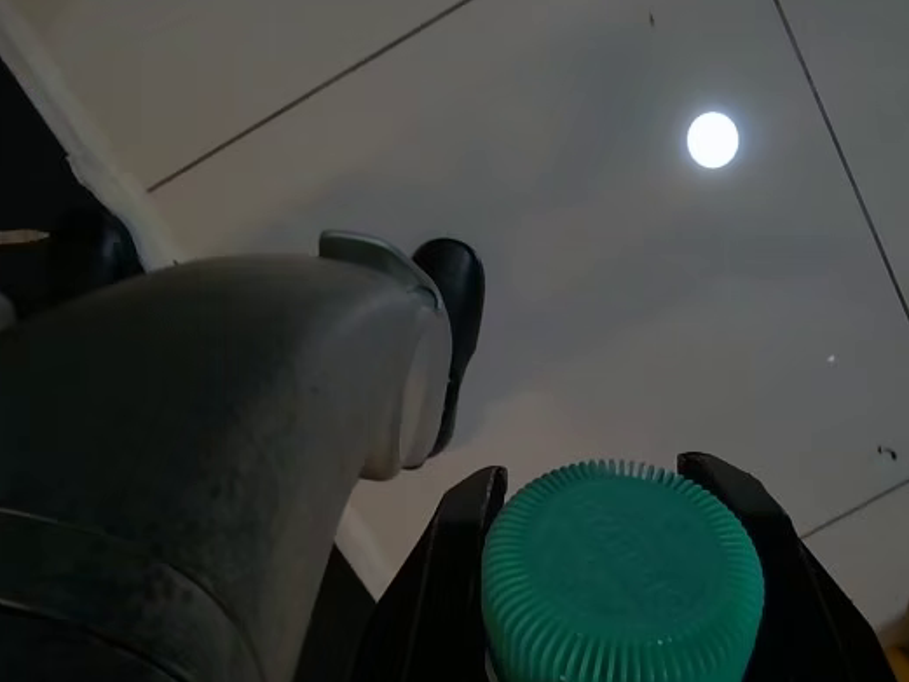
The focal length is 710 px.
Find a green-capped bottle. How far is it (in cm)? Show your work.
Pixel: (620, 606)
Endpoints: (484, 623), (759, 623)
Span in pixels = 759 - 484 = 275 px
True span: about 2.6 cm
Distance from the camera = focal length * true span / span in pixels = 710 * 2.6 / 275 = 6.7 cm
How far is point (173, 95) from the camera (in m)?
0.575
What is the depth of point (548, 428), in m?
0.641
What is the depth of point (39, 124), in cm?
57.2
